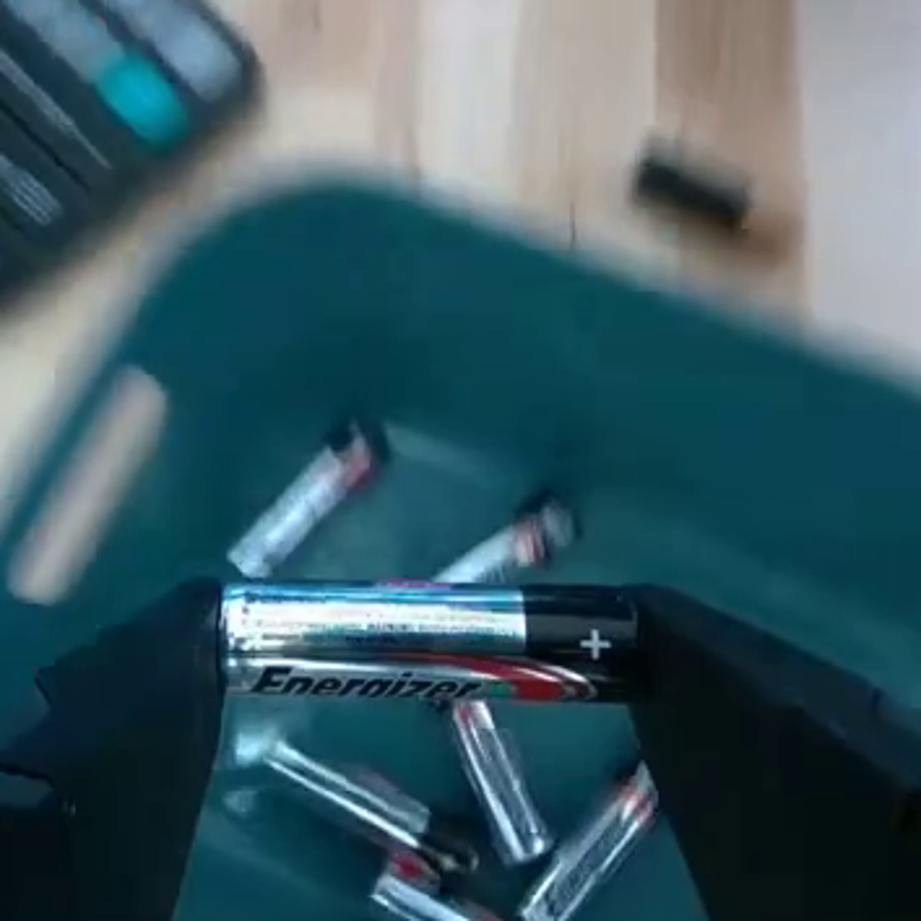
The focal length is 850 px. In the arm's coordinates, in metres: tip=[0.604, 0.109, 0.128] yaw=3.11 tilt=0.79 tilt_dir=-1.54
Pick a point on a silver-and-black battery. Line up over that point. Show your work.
Silver-and-black battery: pixel (427, 646)
Going straight down, the gripper lands at: (432, 622)
Error right in the image ≈ -0.001 m
Error up in the image ≈ -0.006 m
Image right, in the arm's axes = (cos(yaw), sin(yaw)) = (cos(3.11), sin(3.11)) = (-1.000, 0.032)
Image up, in the arm's axes = (-sin(yaw), cos(yaw)) = (-0.032, -1.000)
Move = error right × image right + error up × image up = -0.001 × (-1.000, 0.032) + (-0.006) × (-0.032, -1.000) = (0.001, 0.006) m
New position = tip + move = (0.604, 0.109) + (0.001, 0.006) = (0.605, 0.115) m
Distance to move = √(0.001² + 0.006²) = 0.006 m
Lined up before moving (within 0.02 m)? 0.006 < 0.02, so yes
